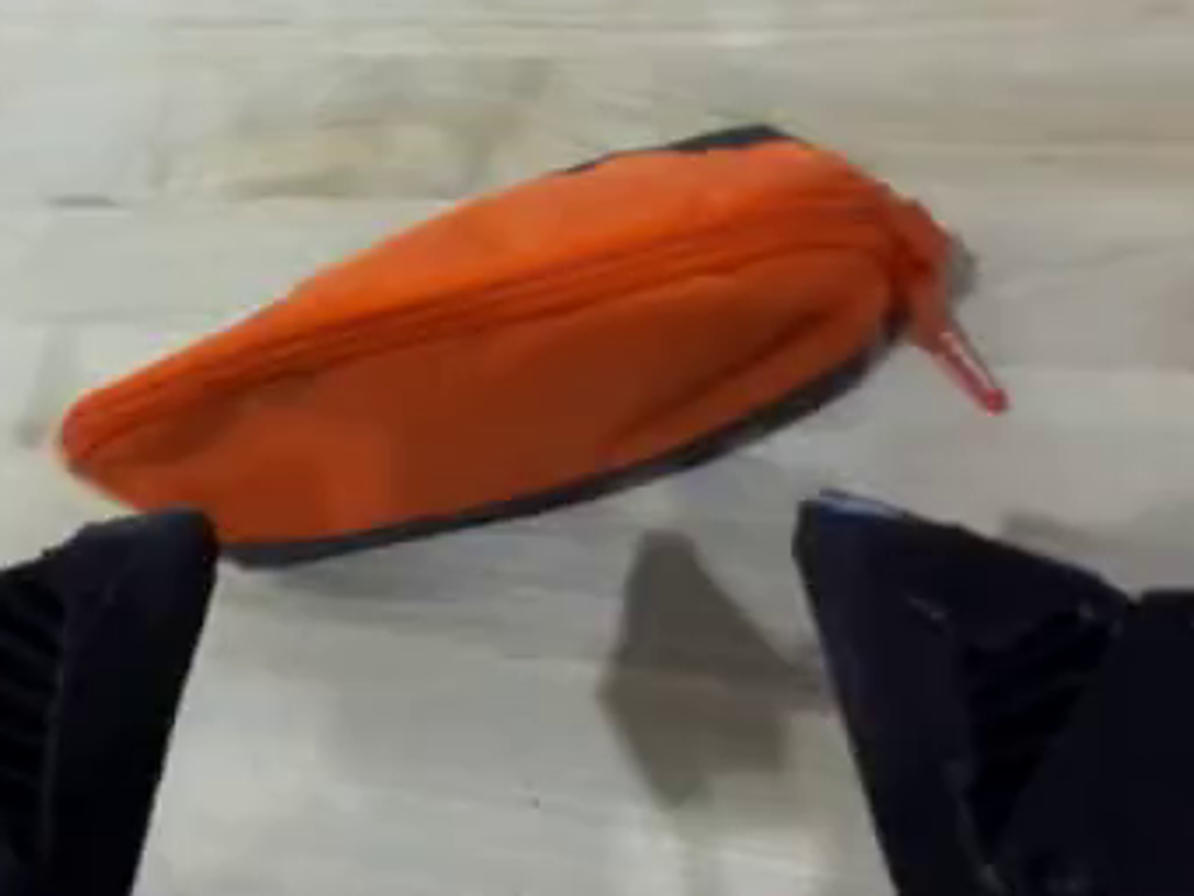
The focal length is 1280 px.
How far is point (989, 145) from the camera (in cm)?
34.9
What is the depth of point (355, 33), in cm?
42.2
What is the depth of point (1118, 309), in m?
0.333
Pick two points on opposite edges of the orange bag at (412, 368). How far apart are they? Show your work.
Real size ≈ 25.2 cm
Edges: (63, 446), (952, 249)
Size in pixels = sqrt((952 - 63)^2 + (446 - 249)^2) = 911 px
